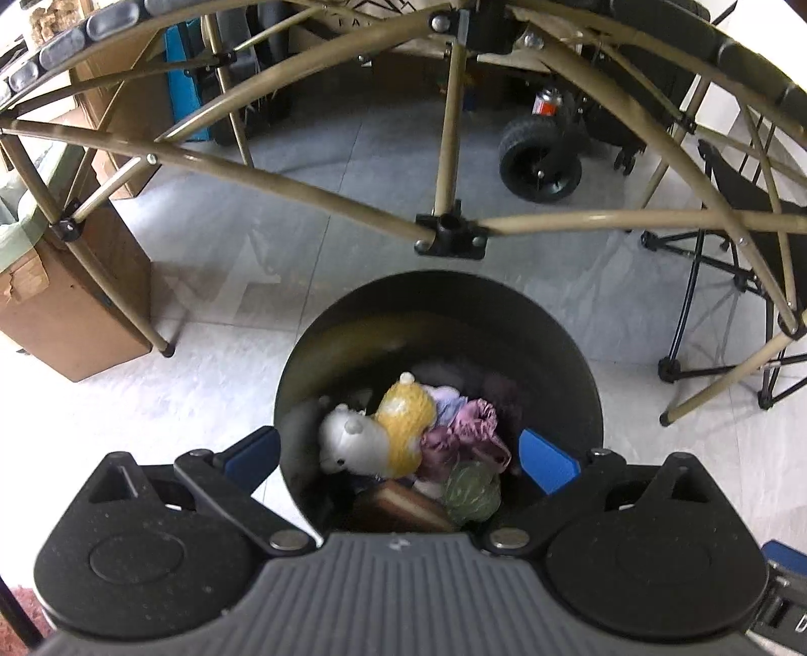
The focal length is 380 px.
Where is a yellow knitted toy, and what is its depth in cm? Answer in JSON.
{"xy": [406, 422], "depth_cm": 37.4}
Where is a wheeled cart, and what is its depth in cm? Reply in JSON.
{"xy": [540, 162], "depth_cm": 62.2}
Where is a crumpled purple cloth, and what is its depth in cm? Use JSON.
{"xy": [467, 437], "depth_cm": 40.3}
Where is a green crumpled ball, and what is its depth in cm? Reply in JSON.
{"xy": [472, 492], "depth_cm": 35.4}
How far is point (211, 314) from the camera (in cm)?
57.8
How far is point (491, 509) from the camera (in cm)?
35.8
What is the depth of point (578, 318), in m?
0.591
